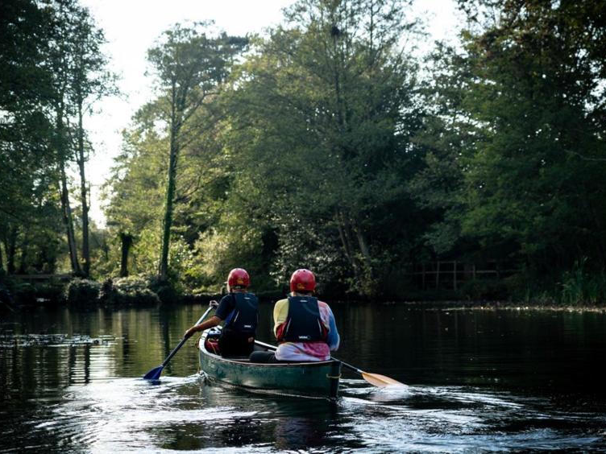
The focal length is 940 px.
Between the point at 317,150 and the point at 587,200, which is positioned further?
the point at 317,150

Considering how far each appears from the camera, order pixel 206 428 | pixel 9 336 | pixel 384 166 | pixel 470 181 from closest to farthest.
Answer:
pixel 206 428 < pixel 9 336 < pixel 470 181 < pixel 384 166

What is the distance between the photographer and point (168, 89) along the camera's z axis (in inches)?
2061

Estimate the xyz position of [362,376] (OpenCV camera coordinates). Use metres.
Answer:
(0.84, 2.12, 13.40)

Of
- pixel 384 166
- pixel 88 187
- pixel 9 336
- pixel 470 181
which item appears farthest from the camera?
pixel 88 187

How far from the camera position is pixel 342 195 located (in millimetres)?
43766

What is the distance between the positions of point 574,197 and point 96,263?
47.0m

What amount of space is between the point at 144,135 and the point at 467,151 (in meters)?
23.0

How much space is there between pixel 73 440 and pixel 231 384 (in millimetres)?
4226

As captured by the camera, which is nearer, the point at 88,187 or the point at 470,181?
the point at 470,181

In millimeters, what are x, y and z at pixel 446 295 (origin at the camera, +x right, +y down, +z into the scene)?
(6657, 3170, 43959)

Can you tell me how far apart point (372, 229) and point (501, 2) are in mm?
15880

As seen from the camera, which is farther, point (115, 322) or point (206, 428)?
point (115, 322)

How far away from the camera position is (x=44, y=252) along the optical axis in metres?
66.5

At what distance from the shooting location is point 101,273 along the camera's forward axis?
70.1 meters

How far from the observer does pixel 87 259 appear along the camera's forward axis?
52.6m

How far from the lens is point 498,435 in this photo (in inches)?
352

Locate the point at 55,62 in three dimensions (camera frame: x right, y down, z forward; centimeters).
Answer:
(-733, -487, 2768)

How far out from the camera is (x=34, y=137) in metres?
26.9

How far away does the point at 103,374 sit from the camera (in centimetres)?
1459

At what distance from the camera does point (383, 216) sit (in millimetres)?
46248

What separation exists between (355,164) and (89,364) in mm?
29482

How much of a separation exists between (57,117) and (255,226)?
2191cm
